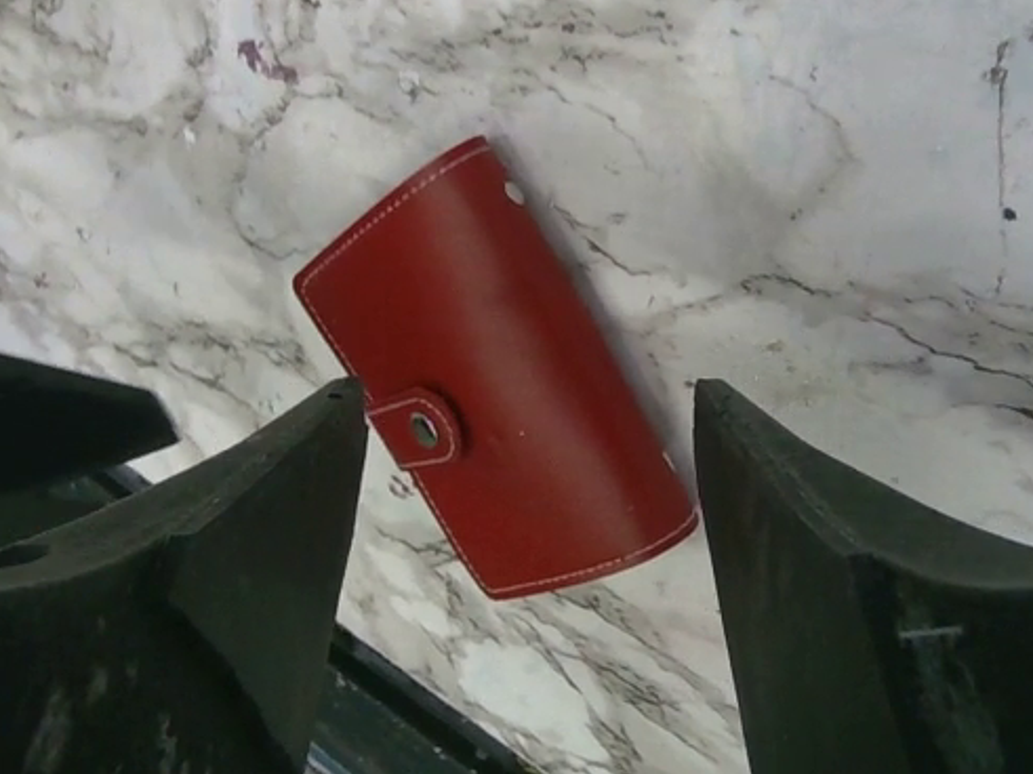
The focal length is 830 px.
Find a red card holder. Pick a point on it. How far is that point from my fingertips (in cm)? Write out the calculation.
Where the fingertips would meet: pixel (527, 396), depth: about 14.9 cm
Red card holder: pixel (442, 301), depth: about 19.2 cm
Ahead = object depth - fingertip depth = 19.2 - 14.9 = 4.3 cm
Right of the fingertips: about -2.1 cm
Down from the fingertips: about -1.6 cm
Distance = sqrt(ahead^2 + right^2 + down^2) = sqrt(4.3^2 + (-2.1)^2 + (-1.6)^2) = 5.0 cm
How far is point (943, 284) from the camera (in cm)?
15.3
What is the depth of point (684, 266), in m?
0.182
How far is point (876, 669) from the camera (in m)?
0.064
